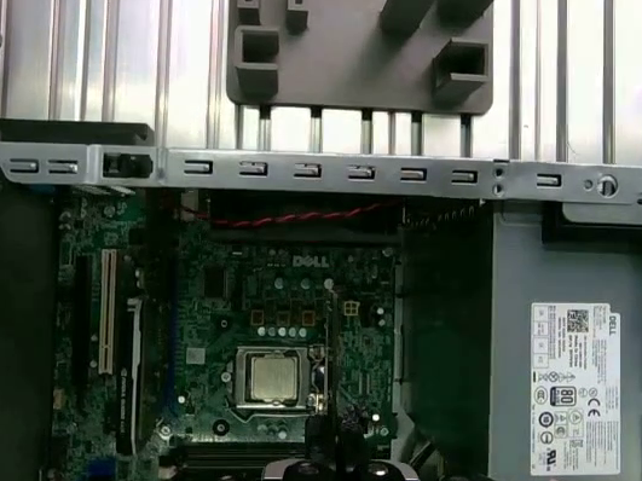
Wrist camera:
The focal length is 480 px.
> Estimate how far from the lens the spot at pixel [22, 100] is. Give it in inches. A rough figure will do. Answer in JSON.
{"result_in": 14}
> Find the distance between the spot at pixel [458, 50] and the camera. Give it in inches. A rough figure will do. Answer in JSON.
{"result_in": 14}
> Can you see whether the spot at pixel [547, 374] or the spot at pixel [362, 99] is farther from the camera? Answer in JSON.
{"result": "spot at pixel [362, 99]"}
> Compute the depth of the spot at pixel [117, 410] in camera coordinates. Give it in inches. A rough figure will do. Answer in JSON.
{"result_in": 11}
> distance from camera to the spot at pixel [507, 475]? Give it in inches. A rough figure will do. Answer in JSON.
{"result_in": 8}
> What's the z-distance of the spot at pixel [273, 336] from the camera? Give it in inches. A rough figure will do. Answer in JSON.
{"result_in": 14}
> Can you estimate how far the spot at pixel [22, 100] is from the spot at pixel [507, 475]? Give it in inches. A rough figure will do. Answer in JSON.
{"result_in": 16}
